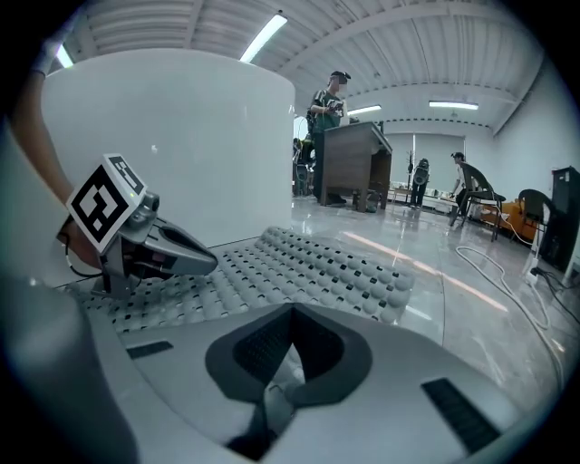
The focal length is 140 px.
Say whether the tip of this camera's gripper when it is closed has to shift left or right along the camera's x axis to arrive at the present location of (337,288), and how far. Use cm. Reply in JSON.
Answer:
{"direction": "right", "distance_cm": 7.9}

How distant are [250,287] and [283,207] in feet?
1.082

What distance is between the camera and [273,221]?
46.9 cm

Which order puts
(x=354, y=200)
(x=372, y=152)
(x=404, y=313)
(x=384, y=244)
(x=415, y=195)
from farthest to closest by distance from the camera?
1. (x=415, y=195)
2. (x=354, y=200)
3. (x=372, y=152)
4. (x=384, y=244)
5. (x=404, y=313)

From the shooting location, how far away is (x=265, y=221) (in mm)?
445

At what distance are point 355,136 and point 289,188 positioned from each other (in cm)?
95.0

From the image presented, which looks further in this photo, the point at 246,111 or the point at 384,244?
the point at 384,244

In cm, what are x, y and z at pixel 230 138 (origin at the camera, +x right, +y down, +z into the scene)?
(-16.3, -25.6, 29.8)

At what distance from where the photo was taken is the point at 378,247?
0.381m

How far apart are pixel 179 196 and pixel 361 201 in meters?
1.142

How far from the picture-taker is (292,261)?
28.0 cm

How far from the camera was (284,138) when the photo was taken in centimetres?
40.2

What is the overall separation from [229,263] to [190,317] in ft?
0.445

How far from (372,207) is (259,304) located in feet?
4.125

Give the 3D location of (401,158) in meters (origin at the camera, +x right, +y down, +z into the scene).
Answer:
(3.752, -2.630, 3.542)

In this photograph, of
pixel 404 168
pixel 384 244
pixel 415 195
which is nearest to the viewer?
pixel 384 244

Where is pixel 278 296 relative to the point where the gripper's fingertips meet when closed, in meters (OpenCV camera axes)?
(-0.014, 0.042, 0.091)

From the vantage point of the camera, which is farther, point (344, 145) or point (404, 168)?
point (404, 168)

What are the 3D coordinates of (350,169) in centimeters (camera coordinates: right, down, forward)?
(49.3, -56.0, 103.8)

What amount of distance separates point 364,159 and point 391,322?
115.0 cm

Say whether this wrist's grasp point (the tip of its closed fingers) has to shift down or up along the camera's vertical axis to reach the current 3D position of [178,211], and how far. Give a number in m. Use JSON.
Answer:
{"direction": "up", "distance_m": 0.109}

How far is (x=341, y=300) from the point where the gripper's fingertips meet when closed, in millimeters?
123

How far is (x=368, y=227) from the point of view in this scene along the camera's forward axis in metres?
0.608

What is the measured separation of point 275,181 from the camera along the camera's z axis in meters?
0.432

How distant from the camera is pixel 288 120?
1.275 ft

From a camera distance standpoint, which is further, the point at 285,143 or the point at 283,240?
the point at 285,143

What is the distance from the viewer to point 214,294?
18.7 centimetres
